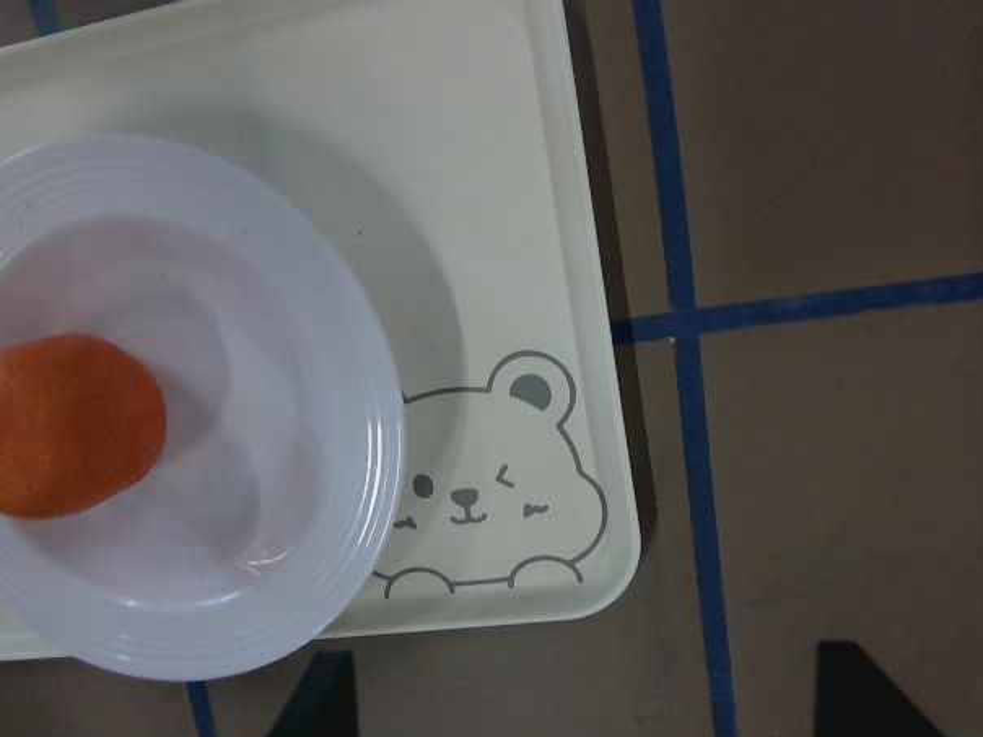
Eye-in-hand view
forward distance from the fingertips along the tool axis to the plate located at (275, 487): 17 cm
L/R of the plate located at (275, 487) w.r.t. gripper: left
